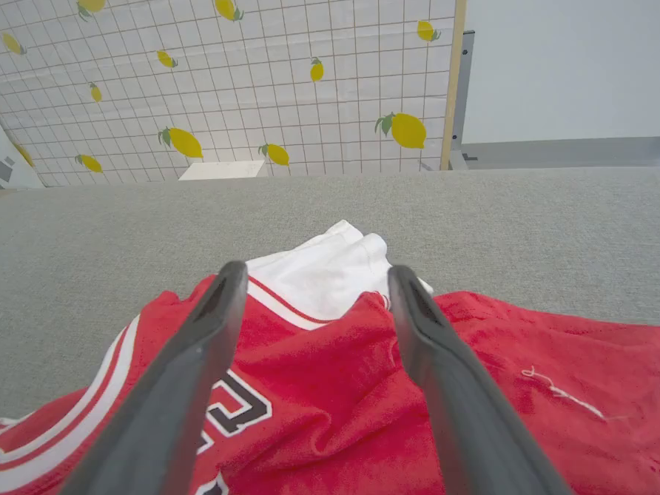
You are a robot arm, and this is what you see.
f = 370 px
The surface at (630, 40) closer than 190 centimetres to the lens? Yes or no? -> yes
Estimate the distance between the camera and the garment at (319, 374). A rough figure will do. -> around 19 centimetres
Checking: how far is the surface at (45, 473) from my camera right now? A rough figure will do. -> around 17 centimetres
